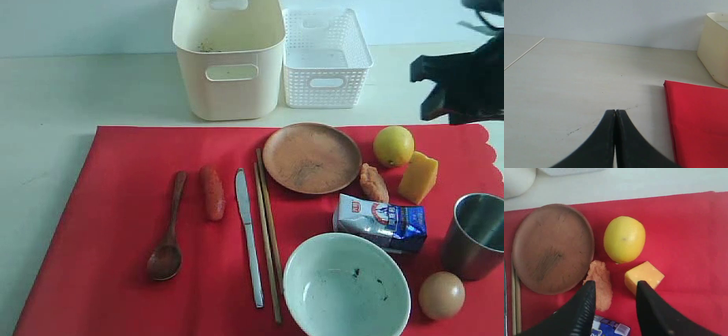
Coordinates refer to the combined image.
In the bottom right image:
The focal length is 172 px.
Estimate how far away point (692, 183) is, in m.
0.261
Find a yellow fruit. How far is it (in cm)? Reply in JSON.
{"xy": [625, 239], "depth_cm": 21.1}
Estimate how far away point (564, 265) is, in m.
0.278
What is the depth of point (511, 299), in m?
0.298
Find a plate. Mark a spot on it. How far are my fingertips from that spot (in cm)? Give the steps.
Where the fingertips would meet: at (617, 293), depth ≈ 12.0 cm
Plate: at (551, 248), depth ≈ 28.9 cm
Forward = object depth − fingertip depth = 28.9 − 12.0 = 16.9 cm
Right of the fingertips ≈ -10.8 cm
Down from the fingertips ≈ -2.8 cm
Total distance = √(forward² + right² + down²) = √(16.9² + (-10.8)² + (-2.8)²) = 20.3 cm
